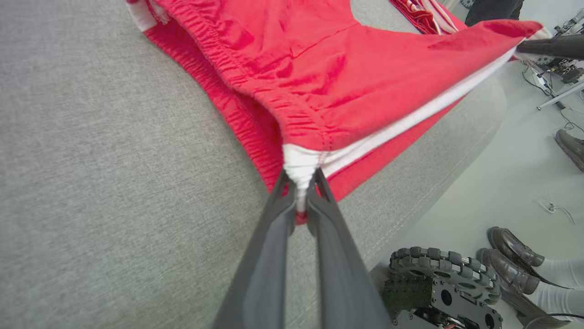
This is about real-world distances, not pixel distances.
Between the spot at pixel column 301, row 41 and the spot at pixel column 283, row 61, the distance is 5 centimeters.
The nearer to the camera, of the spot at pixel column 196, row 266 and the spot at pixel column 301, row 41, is the spot at pixel column 196, row 266.
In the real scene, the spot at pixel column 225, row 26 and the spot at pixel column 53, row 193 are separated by 16 centimeters, point to point.
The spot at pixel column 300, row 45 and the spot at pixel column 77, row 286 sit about 24 centimeters from each other.
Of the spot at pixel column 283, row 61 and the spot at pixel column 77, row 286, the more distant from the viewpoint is the spot at pixel column 283, row 61.
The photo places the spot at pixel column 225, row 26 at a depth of 18 centimeters.
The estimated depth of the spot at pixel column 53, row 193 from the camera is 11 centimeters.
